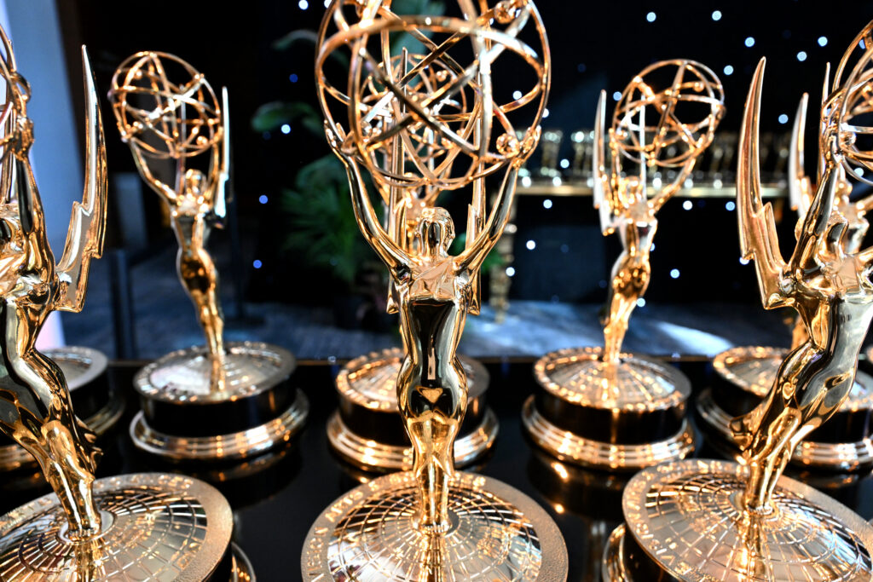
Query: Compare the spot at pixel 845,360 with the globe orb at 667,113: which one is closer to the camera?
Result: The spot at pixel 845,360 is closest.
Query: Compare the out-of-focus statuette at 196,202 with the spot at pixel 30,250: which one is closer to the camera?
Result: The spot at pixel 30,250 is closest.
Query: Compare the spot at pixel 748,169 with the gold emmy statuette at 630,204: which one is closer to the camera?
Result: The spot at pixel 748,169 is closest.
